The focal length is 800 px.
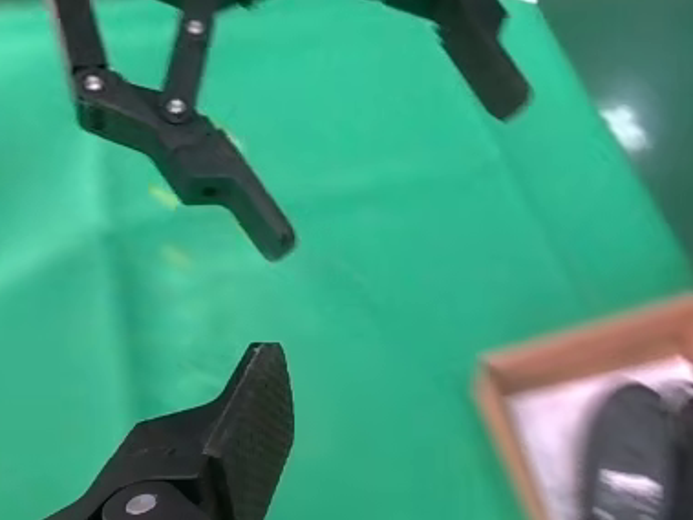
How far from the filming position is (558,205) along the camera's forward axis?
0.69 meters

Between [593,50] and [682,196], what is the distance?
223mm

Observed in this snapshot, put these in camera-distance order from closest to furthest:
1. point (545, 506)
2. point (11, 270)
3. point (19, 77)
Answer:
point (545, 506), point (11, 270), point (19, 77)

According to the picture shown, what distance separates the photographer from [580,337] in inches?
22.35

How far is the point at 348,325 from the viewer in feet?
1.99

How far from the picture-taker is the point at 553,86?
798mm

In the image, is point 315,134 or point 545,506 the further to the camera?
point 315,134

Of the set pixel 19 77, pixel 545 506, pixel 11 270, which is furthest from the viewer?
pixel 19 77

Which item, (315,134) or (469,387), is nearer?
(469,387)

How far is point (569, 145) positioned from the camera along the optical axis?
745 millimetres

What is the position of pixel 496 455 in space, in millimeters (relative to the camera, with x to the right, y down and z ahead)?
(104, 135, 538)

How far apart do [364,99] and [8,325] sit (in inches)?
14.25

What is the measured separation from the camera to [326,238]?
2.170 ft

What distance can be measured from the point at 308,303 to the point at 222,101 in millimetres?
239

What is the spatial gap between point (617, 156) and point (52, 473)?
53.9cm

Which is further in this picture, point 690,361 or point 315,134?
point 315,134

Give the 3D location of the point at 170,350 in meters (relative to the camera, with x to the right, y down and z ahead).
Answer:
(-0.121, 0.065, 0.593)

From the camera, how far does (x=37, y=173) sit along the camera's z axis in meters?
0.70

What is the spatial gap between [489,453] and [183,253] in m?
0.28

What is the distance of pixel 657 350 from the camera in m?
0.58

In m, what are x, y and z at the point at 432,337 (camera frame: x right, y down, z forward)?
(0.066, 0.059, 0.600)

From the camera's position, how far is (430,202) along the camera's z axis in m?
0.69

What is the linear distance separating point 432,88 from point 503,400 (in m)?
0.35
